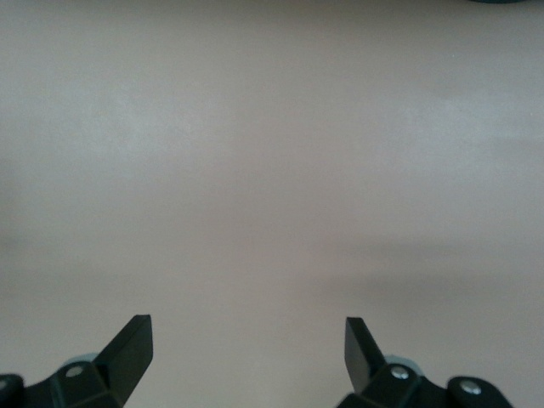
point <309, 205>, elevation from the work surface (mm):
0
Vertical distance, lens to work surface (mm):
569
